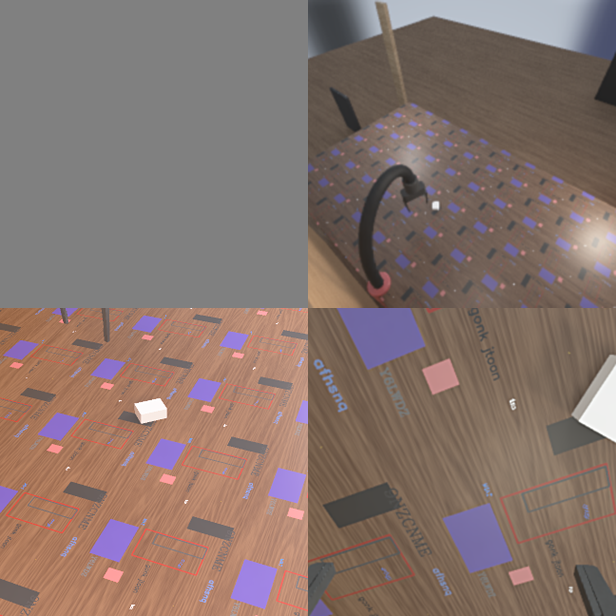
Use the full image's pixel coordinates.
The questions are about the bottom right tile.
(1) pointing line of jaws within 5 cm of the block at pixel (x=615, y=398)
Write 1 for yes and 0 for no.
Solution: 0
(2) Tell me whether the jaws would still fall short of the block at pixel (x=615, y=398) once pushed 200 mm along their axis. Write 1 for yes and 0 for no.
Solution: 0
